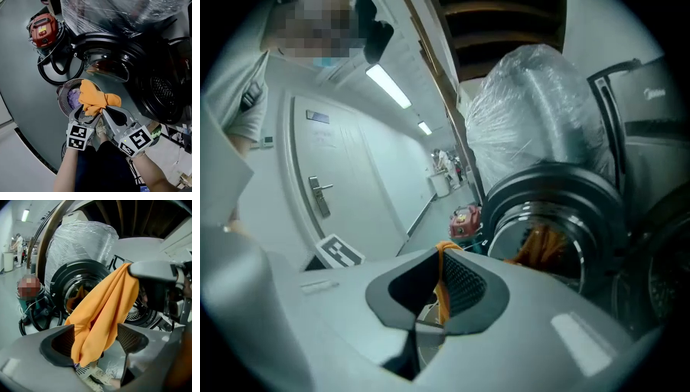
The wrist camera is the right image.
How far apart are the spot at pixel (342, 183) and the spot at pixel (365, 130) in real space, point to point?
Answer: 0.99 meters
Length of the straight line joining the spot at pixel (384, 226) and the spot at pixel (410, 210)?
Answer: 0.77 meters
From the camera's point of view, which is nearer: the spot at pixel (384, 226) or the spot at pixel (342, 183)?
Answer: The spot at pixel (342, 183)
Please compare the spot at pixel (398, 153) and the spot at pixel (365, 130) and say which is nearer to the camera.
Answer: The spot at pixel (365, 130)
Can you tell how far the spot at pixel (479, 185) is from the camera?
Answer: 1.17 meters
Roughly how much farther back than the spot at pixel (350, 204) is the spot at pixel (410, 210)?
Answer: 1.12 meters
